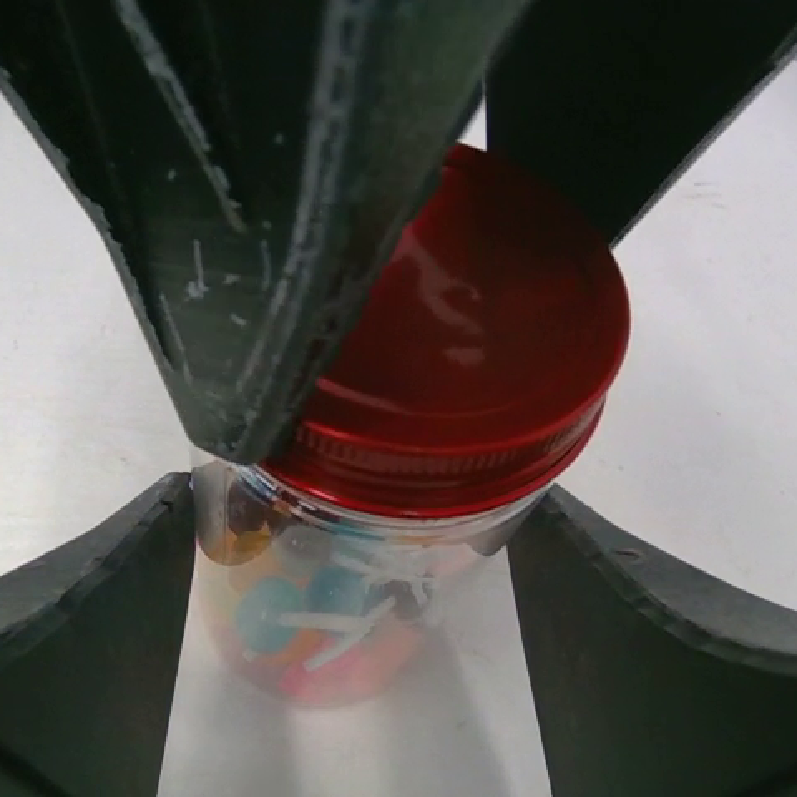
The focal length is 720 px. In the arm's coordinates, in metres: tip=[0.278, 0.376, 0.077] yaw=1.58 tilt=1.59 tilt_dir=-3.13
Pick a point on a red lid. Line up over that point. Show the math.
Red lid: pixel (452, 410)
Going straight down, the gripper lands at: (357, 490)
Error right in the picture ≈ -0.004 m
Error up in the picture ≈ -0.031 m (measured in the arm's xy plane; from this camera angle, the point appears above the landing spot)
Picture right, in the arm's axes = (cos(yaw), sin(yaw)) = (cos(1.58), sin(1.58)) = (-0.009, 1.000)
Picture up, in the arm's axes = (-sin(yaw), cos(yaw)) = (-1.000, -0.009)
Move = error right · picture right + error up · picture up = -0.004 · (-0.009, 1.000) + (-0.031) · (-1.000, -0.009) = (0.031, -0.004) m
Goal = tip + move = (0.278, 0.376) + (0.031, -0.004) = (0.309, 0.372) m
Distance to move = √(0.031² + (-0.004)²) = 0.031 m
Lined up before the move (within 0.02 m)? 0.031 ≥ 0.02, so no
